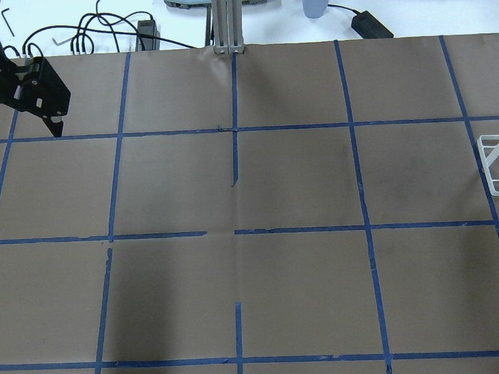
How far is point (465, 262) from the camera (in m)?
0.832
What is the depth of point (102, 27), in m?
1.197
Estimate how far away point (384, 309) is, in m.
0.807
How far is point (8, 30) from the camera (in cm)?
124.5
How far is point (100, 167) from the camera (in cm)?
95.9
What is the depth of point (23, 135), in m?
1.004
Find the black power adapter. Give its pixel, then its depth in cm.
(363, 23), 116.2 cm
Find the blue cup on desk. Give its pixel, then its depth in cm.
(312, 9), 118.3 cm
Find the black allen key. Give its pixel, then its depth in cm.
(2, 11), 129.3 cm
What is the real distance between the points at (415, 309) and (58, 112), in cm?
64.6
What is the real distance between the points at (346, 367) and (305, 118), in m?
0.515
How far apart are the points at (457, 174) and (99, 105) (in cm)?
76.2
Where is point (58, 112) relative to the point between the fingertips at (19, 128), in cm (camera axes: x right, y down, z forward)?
6.5, -0.4, -5.4
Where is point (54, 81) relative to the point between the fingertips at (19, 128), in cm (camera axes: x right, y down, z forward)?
6.8, -3.0, -7.3
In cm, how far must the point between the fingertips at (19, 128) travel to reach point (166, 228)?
39.5
